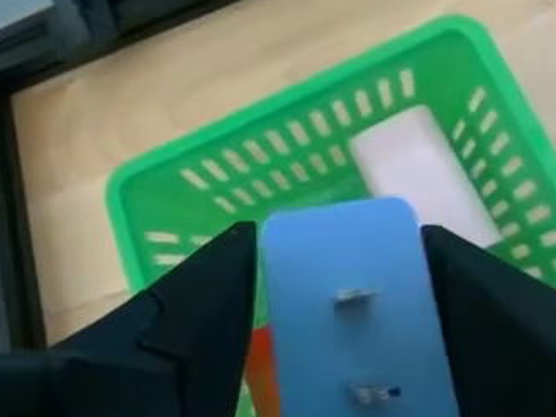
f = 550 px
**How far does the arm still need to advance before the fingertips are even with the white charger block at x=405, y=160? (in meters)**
The white charger block at x=405, y=160: 0.043 meters.

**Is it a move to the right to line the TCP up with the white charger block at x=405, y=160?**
yep

